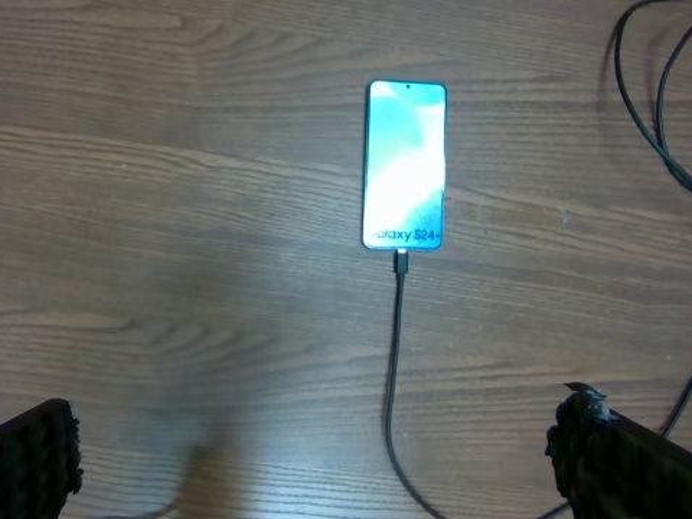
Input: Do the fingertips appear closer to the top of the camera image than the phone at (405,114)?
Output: No.
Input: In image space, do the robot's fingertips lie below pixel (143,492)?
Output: No.
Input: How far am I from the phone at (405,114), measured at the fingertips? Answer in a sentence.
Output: Measured at the fingertips, my distance to the phone is 395mm.
